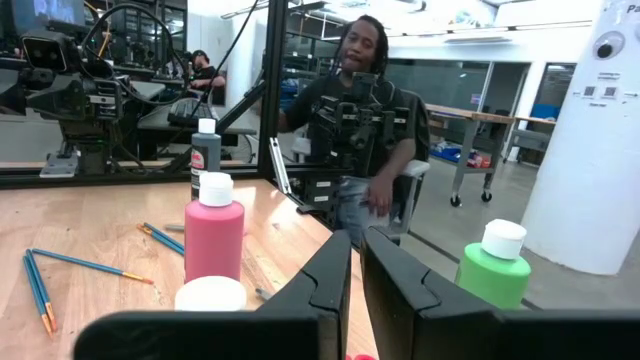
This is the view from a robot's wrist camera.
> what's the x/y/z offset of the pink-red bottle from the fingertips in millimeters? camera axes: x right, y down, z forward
(-98, 6, 152)
